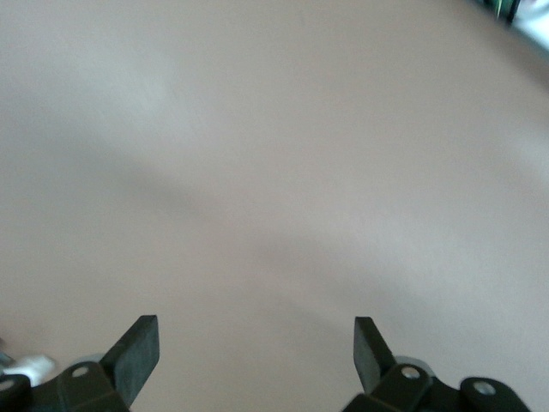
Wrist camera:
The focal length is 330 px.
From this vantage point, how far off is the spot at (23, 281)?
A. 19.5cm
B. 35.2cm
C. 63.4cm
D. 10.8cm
B
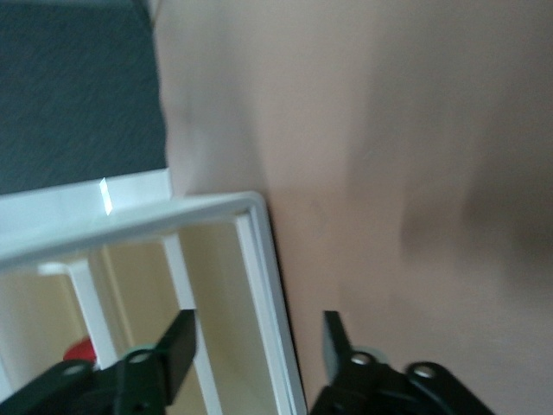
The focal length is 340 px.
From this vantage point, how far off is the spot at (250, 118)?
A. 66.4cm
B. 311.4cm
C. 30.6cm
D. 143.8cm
C
